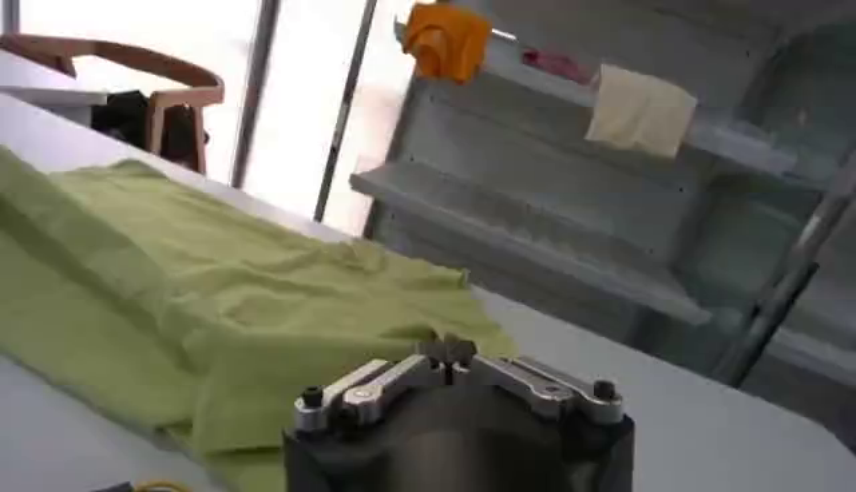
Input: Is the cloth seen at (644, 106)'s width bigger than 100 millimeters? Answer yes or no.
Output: yes
